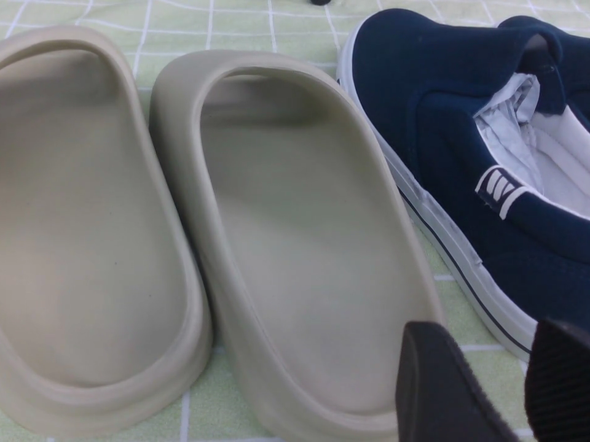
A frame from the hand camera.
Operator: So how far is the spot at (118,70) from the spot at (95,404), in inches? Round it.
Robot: about 7 inches
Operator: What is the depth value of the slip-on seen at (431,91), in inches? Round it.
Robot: about 13 inches
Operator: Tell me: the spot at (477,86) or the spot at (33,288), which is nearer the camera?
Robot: the spot at (33,288)
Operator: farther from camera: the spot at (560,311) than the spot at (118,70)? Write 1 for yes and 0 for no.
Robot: 0
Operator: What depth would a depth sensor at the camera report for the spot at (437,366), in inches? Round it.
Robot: about 4 inches
